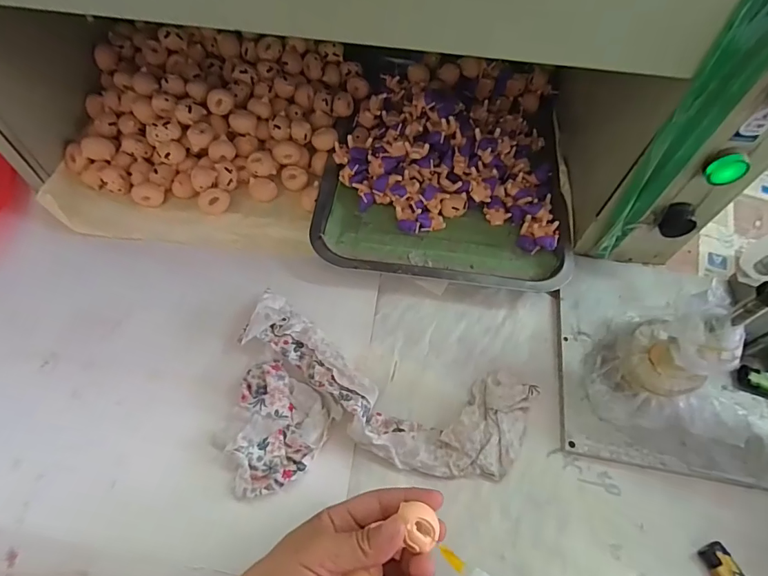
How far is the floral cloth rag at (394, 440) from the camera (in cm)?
35.6
